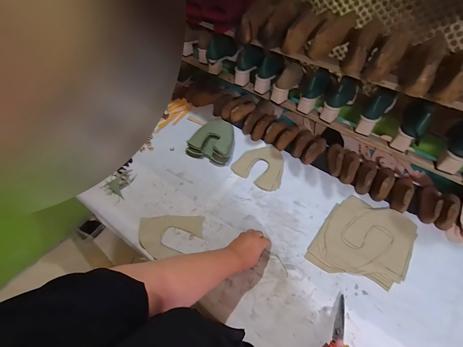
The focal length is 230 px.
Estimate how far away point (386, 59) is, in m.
0.557
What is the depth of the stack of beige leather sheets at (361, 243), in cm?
64.8
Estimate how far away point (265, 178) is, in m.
0.820
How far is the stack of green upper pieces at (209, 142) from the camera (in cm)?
88.3
